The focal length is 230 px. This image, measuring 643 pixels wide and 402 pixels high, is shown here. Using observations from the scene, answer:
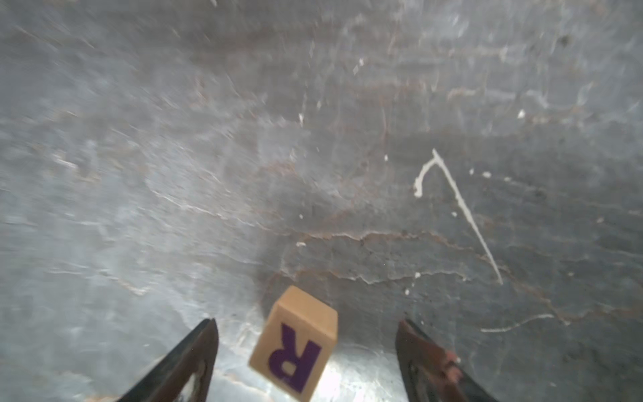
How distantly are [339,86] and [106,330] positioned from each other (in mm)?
199

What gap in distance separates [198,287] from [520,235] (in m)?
0.176

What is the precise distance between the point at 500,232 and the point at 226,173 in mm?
153

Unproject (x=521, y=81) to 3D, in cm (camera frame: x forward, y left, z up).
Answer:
(11.9, -11.2, 5.9)

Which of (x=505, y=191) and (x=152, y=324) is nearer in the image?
(x=505, y=191)

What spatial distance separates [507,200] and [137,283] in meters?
0.214

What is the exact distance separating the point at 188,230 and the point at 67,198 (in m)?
0.093

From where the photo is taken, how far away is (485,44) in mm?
123

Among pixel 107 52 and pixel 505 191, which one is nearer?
pixel 505 191

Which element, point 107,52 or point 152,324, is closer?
point 152,324

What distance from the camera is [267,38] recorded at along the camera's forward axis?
14.2 centimetres

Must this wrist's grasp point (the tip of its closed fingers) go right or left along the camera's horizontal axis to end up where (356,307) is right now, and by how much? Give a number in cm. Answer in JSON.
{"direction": "right", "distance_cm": 2.4}

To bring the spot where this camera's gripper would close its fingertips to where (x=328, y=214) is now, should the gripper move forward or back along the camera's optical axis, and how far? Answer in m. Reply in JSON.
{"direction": "forward", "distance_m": 0.032}

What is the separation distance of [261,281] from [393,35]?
153 millimetres

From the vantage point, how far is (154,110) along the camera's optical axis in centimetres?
14.9

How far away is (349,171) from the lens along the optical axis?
0.418 feet

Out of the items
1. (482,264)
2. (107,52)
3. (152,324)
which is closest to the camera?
(482,264)

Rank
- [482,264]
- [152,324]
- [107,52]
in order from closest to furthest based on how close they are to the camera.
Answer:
1. [482,264]
2. [152,324]
3. [107,52]

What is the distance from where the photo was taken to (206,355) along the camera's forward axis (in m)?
0.072

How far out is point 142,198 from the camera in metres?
0.144

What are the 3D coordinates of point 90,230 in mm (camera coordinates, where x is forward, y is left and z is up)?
(148, 144, -18)

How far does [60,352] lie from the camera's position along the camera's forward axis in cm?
14.3

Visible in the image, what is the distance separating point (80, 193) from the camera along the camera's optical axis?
5.97 inches

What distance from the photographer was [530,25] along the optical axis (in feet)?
0.396

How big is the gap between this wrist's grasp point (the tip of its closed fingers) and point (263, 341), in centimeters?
2.3

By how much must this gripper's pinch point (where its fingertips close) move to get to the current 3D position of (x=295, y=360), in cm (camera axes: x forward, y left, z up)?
(0.2, 0.7, -1.3)

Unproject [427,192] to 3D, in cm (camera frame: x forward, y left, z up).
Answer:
(12.0, -6.3, 0.4)
